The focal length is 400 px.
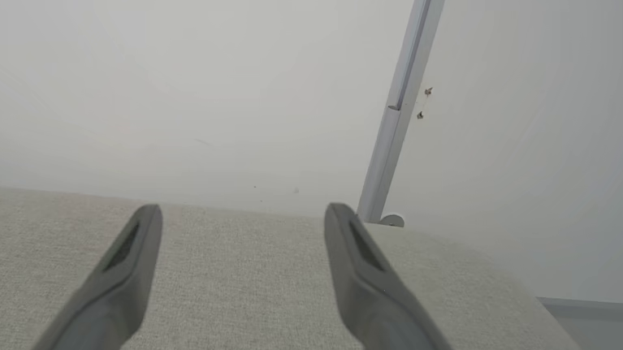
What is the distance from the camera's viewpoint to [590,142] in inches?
28.79

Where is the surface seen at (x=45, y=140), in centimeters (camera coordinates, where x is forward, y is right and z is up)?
(50.8, -37.5, 4.6)

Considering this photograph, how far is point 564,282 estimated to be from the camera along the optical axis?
0.86 metres

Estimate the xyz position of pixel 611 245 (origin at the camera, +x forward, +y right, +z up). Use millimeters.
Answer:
(845, 542, -127)

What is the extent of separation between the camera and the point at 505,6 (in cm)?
60.1

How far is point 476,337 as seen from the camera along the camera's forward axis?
35.5cm

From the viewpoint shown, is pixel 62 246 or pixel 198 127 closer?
pixel 62 246

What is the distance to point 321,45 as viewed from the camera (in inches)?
21.49

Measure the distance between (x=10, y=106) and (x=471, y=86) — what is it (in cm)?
66.7

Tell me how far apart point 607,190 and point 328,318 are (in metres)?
0.68

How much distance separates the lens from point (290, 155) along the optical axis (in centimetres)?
60.3

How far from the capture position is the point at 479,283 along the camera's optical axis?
0.43 metres

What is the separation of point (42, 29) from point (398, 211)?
605mm

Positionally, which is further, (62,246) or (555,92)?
(555,92)

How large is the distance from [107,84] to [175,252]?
0.948 feet

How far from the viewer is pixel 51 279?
0.28 meters

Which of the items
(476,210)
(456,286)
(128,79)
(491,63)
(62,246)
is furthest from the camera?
(476,210)

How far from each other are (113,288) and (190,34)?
48.2 cm

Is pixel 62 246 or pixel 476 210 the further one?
pixel 476 210

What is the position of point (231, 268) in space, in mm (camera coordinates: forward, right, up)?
(345, -69, -81)

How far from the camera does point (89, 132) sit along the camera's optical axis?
519 millimetres

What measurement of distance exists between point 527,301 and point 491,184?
331 millimetres

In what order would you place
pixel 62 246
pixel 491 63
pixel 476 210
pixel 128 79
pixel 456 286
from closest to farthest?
pixel 62 246
pixel 456 286
pixel 128 79
pixel 491 63
pixel 476 210
